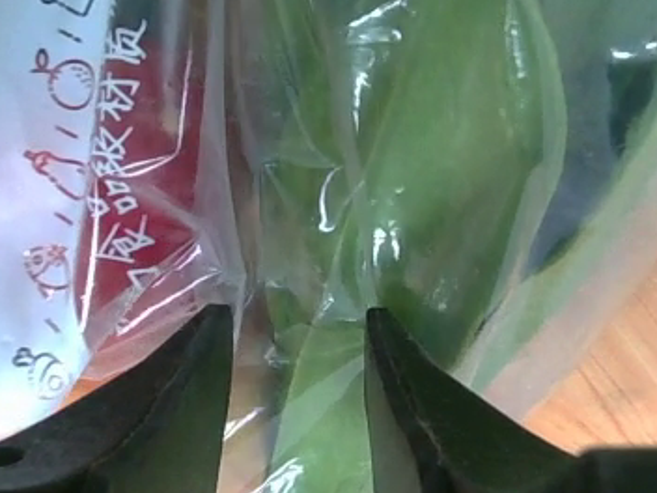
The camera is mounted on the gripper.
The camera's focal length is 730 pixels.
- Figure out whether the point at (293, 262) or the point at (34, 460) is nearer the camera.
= point at (34, 460)
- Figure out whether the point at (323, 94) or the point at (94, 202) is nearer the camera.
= point at (94, 202)
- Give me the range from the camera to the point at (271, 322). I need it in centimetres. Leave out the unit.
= 16.3
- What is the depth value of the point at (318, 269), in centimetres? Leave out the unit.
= 15.7
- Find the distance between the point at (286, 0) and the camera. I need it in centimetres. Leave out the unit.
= 15.1
